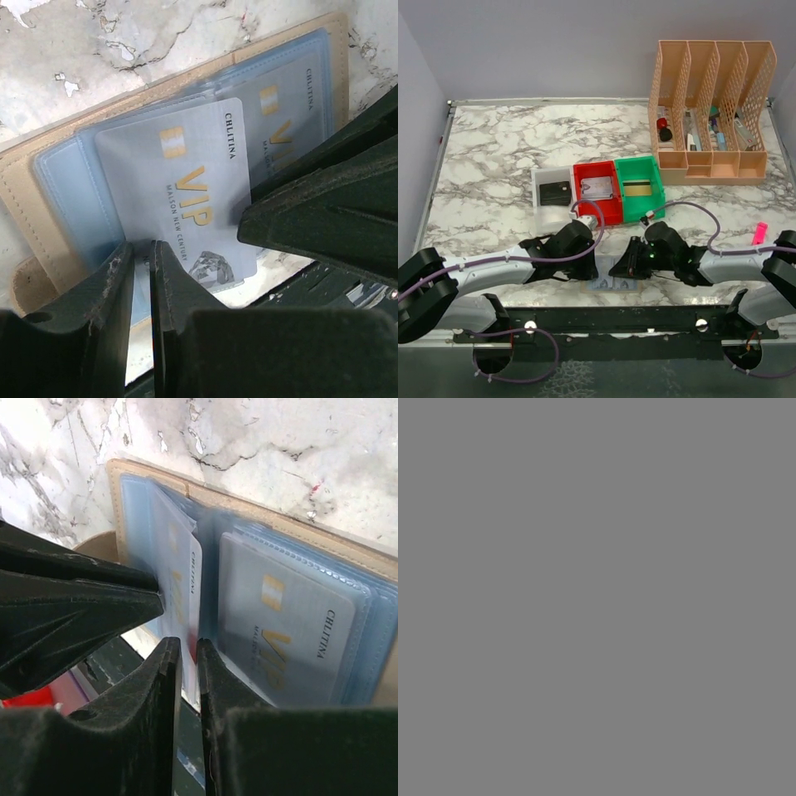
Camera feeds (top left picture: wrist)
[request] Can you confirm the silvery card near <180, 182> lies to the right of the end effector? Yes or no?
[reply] Yes
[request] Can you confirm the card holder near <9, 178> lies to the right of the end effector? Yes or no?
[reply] No
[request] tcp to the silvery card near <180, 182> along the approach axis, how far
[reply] 16 mm
